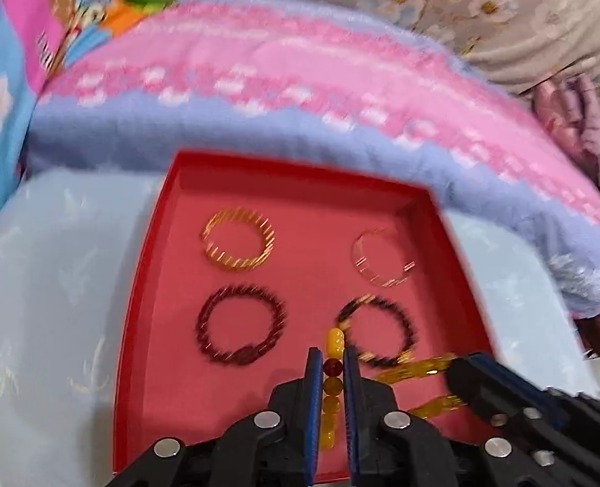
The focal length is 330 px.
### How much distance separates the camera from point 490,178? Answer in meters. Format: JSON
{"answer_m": 0.404}

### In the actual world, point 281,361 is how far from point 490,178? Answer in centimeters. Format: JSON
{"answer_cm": 38.5}

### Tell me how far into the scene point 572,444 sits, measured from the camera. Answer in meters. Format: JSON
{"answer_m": 0.065}

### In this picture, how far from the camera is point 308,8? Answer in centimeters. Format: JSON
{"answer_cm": 78.7}

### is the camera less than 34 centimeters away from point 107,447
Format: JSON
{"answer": true}

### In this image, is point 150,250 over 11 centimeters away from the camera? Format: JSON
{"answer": true}

